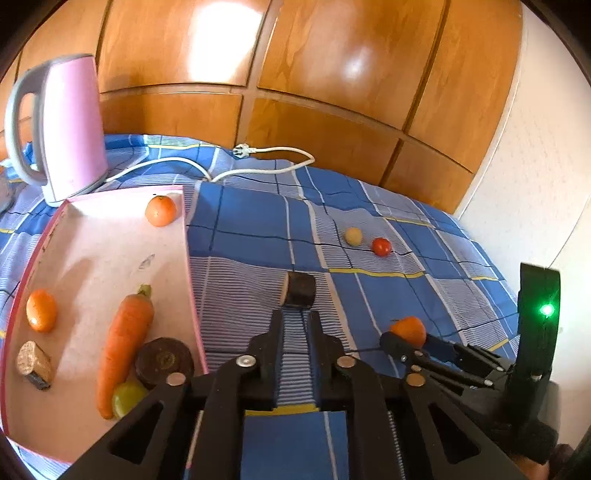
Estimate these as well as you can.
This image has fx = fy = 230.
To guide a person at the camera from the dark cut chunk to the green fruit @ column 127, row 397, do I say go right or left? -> Left.
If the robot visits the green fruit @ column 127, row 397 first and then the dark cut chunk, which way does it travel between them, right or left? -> Right.
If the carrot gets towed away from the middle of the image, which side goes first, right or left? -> Left.
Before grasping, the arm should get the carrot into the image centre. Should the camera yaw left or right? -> Left.
